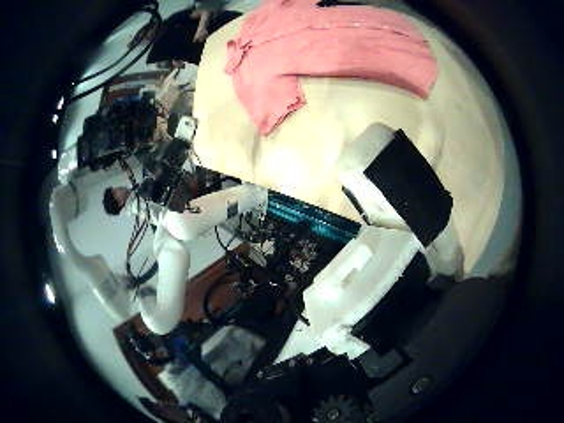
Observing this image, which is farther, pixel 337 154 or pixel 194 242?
pixel 194 242

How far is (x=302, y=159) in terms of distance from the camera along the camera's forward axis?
1.067ft

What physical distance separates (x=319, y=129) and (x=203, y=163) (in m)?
0.561

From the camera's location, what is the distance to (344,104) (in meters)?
0.222

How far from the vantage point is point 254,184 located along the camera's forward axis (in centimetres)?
46.7

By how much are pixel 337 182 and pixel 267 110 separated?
0.898 ft

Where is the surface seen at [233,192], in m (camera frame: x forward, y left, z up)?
(0.407, 0.139, 0.048)

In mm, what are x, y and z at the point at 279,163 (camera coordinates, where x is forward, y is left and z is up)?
(365, -5, 127)

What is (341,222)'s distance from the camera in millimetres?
376

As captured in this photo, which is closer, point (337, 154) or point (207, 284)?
point (337, 154)

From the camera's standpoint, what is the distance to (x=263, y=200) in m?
0.490

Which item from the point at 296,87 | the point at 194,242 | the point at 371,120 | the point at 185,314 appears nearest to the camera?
the point at 371,120

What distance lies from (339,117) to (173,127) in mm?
1938

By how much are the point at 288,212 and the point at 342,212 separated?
0.665 ft

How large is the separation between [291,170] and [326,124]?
14.7 centimetres

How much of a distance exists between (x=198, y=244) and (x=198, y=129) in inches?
65.45

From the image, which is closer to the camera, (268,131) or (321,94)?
(321,94)

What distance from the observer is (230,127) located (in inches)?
16.42

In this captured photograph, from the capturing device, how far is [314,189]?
13.24 inches

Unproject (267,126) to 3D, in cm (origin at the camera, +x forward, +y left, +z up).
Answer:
(32.7, 2.9, 22.3)

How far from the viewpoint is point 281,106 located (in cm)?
28.9

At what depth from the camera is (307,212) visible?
429mm

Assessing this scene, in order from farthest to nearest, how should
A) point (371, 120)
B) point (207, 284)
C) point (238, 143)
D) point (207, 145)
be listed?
point (207, 284), point (207, 145), point (238, 143), point (371, 120)
